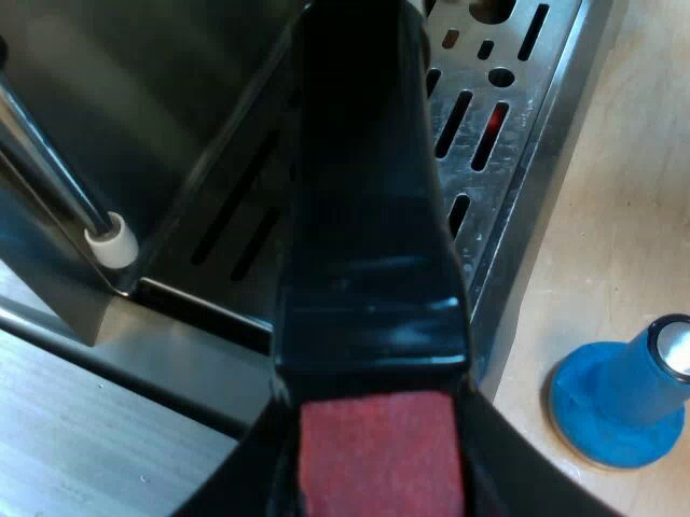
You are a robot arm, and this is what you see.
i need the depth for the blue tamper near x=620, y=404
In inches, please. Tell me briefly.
The z-distance from the camera to the blue tamper near x=620, y=404 is 9.3 inches.
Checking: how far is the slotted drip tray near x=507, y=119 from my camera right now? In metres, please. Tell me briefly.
The slotted drip tray near x=507, y=119 sits 0.265 metres from the camera.
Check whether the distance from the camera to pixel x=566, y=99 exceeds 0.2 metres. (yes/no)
Yes
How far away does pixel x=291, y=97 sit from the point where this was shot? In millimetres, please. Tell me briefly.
The estimated depth of pixel x=291, y=97 from the camera is 270 millimetres.
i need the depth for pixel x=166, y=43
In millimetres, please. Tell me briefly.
The distance from the camera to pixel x=166, y=43 is 207 millimetres.
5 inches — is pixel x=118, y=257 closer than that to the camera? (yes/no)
No
